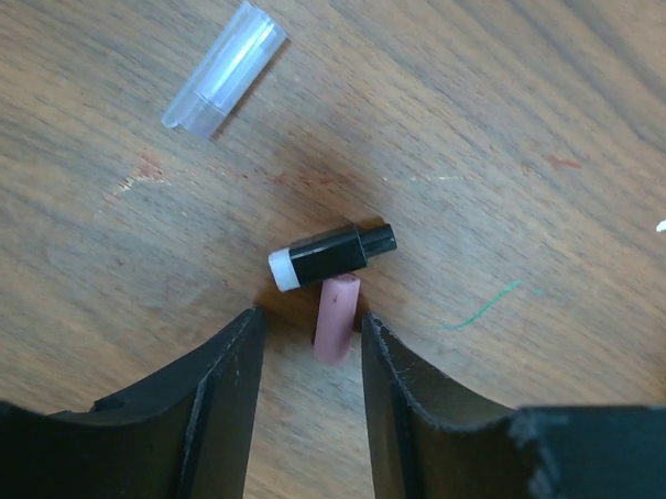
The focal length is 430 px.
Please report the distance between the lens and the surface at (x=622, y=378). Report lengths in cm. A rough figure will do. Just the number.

16

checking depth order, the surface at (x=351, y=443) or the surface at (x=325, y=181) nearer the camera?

surface at (x=325, y=181)

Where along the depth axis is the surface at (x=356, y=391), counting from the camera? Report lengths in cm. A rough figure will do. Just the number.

16

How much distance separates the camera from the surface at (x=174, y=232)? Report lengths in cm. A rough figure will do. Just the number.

14

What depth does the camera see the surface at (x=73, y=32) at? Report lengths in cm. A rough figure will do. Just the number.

12

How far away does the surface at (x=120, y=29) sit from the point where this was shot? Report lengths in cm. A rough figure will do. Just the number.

12

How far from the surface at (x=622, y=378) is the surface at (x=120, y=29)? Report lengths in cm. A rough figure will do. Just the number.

21

